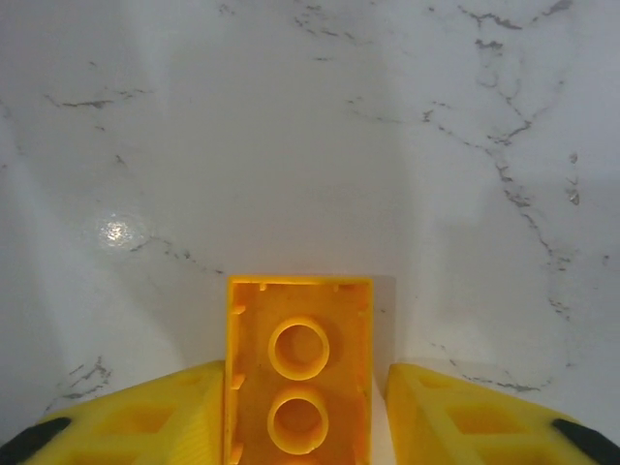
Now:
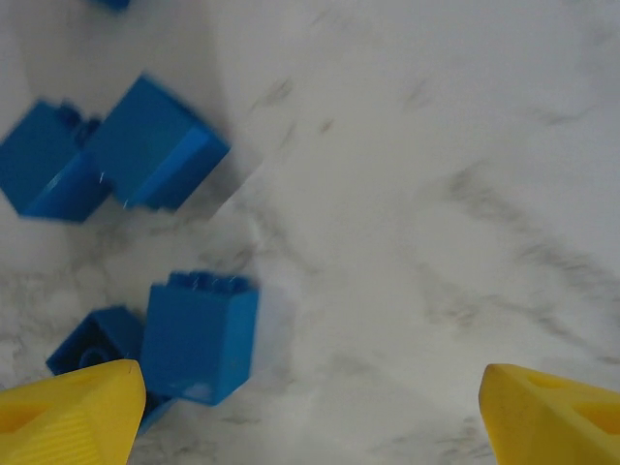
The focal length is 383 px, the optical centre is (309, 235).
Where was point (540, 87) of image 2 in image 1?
[494, 342]
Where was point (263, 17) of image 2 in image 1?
[43, 251]
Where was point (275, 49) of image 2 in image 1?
[72, 307]
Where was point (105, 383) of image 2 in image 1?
on the gripper
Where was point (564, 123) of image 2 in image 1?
[534, 393]
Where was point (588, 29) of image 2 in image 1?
[543, 252]
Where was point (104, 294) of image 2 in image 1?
out of view
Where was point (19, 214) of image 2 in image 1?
out of view
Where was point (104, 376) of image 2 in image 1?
on the gripper
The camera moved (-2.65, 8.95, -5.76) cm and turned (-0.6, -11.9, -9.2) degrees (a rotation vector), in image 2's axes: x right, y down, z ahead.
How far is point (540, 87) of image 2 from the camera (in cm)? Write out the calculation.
Match in image 1: (494, 342)
Lens distortion: small
With the camera's turn undone = (494, 342) rotated by (0.6, 11.9, 9.2) degrees = (580, 390)
Shift in y = 390 - 87 = 303 px
Pixels from centre = 390 - 235 = 155 px
Depth = (focal length × move down - pixels from centre × move ahead) / shift = (383 × 8.95 - 155 × (-5.76)) / 303 = (3427.85 - (-892.8)) / 303 = 4320.65 / 303 = 14.3 cm
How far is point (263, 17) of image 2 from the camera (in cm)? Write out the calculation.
Match in image 1: (43, 251)
Lens distortion: small
With the camera's turn undone = (43, 251) rotated by (0.6, 11.9, 9.2) degrees = (148, 213)
Shift in y = 213 - 17 = 196 px
Pixels from centre = 213 - 235 = -22 px
Depth = (focal length × move down - pixels from centre × move ahead) / shift = (383 × 8.95 - (-22) × (-5.76)) / 196 = (3427.85 - 126.72) / 196 = 3301.13 / 196 = 16.8 cm
